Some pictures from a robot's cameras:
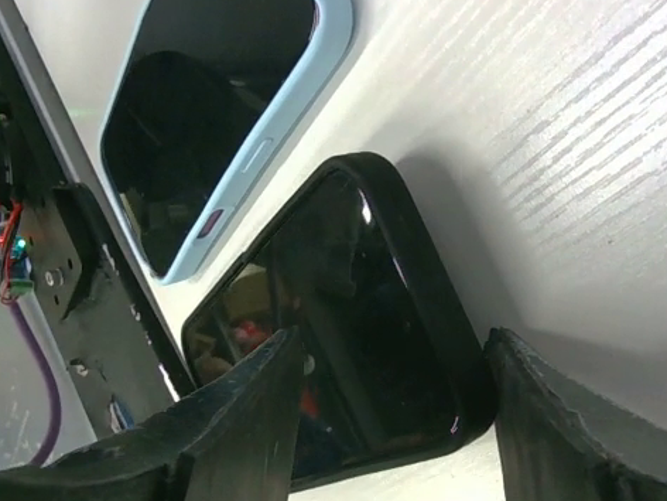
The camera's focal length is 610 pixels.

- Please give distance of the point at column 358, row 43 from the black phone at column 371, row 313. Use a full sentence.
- Between the point at column 358, row 43 and the black phone at column 371, row 313, the distance is 7.2 centimetres.
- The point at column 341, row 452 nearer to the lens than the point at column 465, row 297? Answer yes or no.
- no
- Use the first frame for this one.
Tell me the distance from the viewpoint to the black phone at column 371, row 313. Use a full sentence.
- The black phone at column 371, row 313 lies at roughly 15.6 centimetres from the camera.
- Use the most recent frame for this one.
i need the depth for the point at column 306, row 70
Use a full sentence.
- As far as I can tell, the point at column 306, row 70 is 16.7 centimetres from the camera.
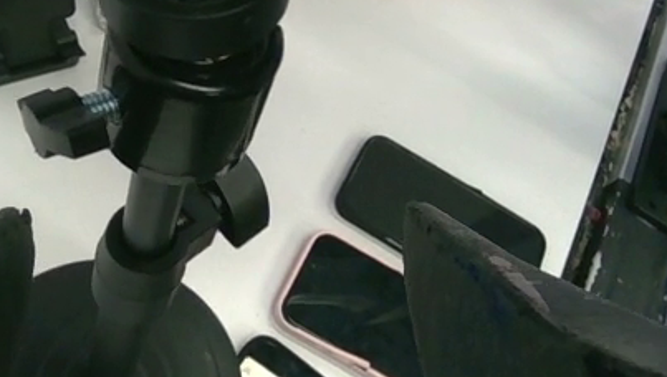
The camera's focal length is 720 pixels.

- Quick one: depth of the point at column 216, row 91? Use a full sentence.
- From the lens, the point at column 216, row 91 is about 11.3 centimetres away.
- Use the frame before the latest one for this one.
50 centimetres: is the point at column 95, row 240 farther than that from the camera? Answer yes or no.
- no
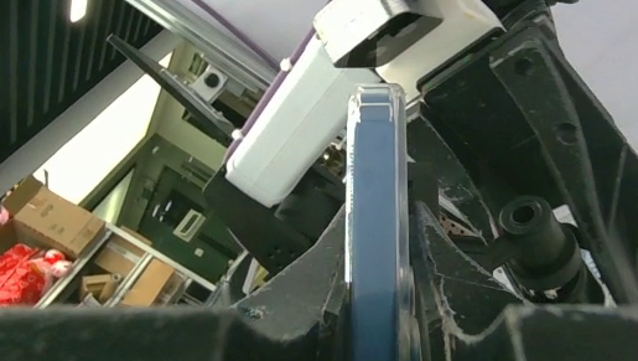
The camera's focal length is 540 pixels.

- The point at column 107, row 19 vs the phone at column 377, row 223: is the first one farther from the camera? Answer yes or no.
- yes
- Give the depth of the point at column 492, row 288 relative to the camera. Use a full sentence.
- As far as I can tell, the point at column 492, row 288 is 8.4 centimetres from the camera.
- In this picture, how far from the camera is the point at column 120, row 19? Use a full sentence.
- Relative to the camera, the point at column 120, row 19 sits at a depth of 406.0 centimetres.
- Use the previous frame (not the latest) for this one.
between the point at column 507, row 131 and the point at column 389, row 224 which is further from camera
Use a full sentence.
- Of the point at column 507, row 131 and the point at column 389, row 224, the camera is farther from the point at column 507, row 131.
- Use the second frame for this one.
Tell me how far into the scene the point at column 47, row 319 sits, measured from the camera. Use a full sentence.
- The camera is separated from the point at column 47, row 319 by 27.7 centimetres.
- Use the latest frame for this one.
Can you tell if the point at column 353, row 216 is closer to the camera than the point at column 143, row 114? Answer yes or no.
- yes
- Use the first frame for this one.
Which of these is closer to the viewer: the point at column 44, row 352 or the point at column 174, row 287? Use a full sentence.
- Comparing how far the point at column 44, row 352 and the point at column 174, row 287 are from the camera, the nearer is the point at column 174, row 287.
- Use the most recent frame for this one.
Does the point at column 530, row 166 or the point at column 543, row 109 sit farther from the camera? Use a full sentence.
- Comparing the point at column 530, row 166 with the point at column 543, row 109, the object at greater depth is the point at column 530, row 166.
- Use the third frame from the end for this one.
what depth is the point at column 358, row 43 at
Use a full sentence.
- The point at column 358, row 43 sits 16.4 centimetres from the camera.
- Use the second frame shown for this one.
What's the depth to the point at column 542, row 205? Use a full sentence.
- The point at column 542, row 205 lies at roughly 58.0 centimetres from the camera.
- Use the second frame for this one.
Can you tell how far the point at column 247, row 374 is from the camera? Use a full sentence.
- The point at column 247, row 374 is at a depth of 43.5 centimetres.
